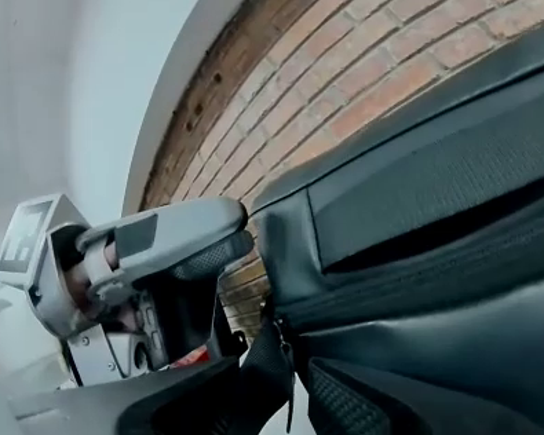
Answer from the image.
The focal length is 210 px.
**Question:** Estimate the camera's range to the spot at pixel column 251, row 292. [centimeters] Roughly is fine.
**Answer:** 71 centimeters

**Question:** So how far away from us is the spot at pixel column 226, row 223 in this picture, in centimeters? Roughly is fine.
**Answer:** 12 centimeters

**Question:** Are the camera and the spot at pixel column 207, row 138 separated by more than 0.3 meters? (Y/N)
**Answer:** Y

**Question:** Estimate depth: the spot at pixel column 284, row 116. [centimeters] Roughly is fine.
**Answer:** 47 centimeters

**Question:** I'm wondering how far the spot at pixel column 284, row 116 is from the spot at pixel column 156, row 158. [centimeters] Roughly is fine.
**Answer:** 64 centimeters

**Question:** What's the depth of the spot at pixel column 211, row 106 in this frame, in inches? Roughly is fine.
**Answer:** 23 inches

